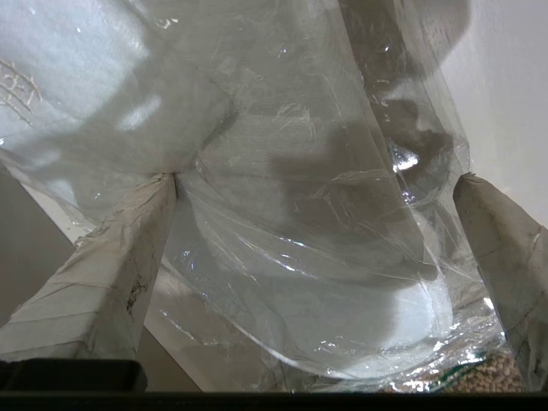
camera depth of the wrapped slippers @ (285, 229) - 24.2 cm
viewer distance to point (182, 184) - 28.3 cm
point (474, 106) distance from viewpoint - 33.2 cm
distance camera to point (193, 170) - 27.8 cm
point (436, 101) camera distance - 26.9 cm
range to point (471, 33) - 30.7 cm
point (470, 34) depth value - 30.7 cm
